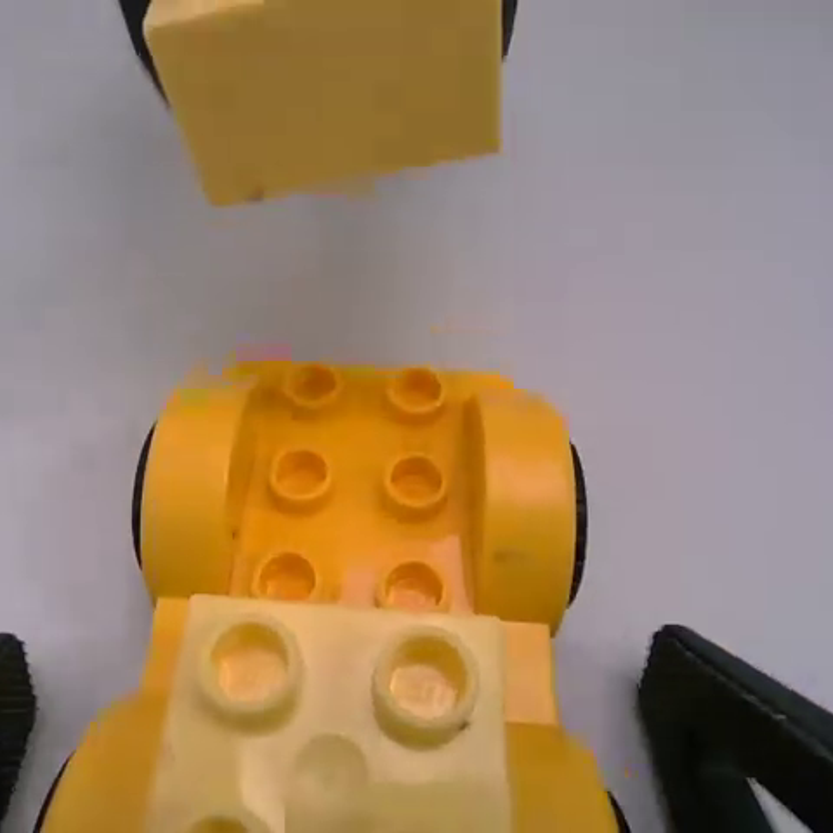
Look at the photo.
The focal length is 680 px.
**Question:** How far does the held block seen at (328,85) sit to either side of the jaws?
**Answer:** 0.1 centimetres left

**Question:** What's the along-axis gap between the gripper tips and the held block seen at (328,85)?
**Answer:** 1.2 centimetres

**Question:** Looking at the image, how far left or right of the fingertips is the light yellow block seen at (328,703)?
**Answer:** 0.1 centimetres left

